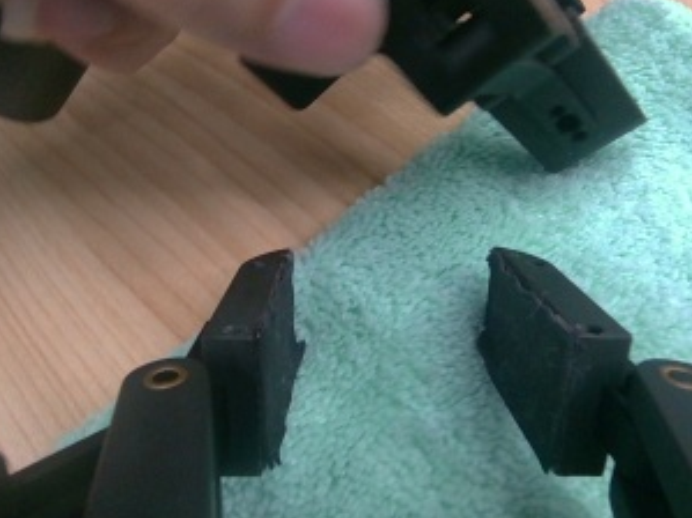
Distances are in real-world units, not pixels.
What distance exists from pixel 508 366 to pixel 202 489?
54mm

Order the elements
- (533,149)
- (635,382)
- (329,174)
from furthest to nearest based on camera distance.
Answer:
(329,174)
(533,149)
(635,382)

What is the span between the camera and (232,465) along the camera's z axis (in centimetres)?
7.3

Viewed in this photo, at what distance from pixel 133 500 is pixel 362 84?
0.435 ft

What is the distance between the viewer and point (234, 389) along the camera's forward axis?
0.070 m

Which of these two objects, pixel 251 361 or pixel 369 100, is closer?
pixel 251 361

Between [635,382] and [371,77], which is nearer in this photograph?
[635,382]

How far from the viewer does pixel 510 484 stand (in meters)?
0.081

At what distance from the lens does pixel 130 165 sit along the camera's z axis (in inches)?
5.60

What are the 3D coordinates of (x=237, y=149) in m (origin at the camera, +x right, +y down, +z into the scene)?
(-0.031, -0.031, 0.143)

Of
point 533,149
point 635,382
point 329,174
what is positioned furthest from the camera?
point 329,174

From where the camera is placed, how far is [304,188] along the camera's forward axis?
0.135 m

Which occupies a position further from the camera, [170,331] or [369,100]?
[369,100]

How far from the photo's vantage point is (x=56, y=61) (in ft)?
0.352

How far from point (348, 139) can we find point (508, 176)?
45 mm

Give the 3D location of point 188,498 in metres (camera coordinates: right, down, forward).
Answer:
(-0.015, 0.023, 0.048)

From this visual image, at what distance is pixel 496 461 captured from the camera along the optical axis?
82 millimetres

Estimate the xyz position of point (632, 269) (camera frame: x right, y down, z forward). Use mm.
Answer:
(56, 2, 97)

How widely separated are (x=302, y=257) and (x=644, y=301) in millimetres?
66

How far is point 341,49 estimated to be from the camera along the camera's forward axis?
0.068 meters

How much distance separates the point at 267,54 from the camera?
69mm

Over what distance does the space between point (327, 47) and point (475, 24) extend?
0.82 inches
